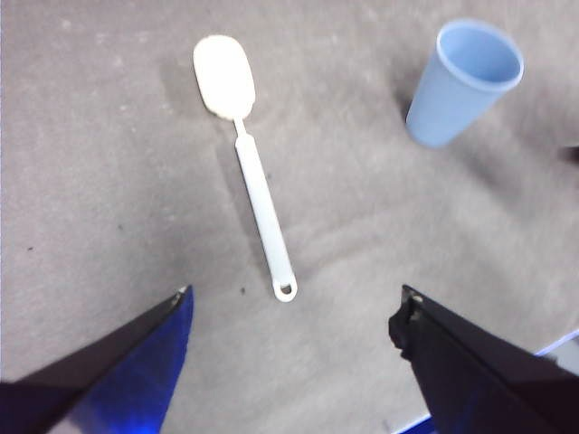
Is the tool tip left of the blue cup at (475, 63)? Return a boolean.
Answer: True
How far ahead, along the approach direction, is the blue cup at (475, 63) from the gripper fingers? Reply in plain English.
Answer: Only counting the approach direction, the blue cup at (475, 63) is forward of the fingertip plane by 334 millimetres.
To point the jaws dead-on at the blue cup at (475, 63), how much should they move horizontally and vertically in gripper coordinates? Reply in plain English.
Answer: The sideways and vertical offset from the gripper's axis to the blue cup at (475, 63) is 182 millimetres right and 72 millimetres up.
